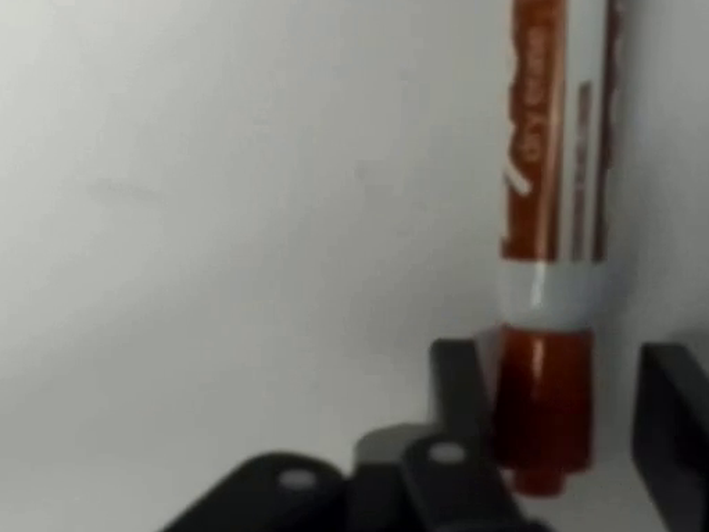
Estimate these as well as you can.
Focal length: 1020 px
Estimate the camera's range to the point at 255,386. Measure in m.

From the viewpoint of this photo, the point at 255,386 is 0.181m away.

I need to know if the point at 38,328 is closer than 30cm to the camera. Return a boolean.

True

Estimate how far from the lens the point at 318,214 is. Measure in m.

The camera is separated from the point at 318,214 by 0.178m.

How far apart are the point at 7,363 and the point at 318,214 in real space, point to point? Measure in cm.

The point at 7,363 and the point at 318,214 are 6.1cm apart.

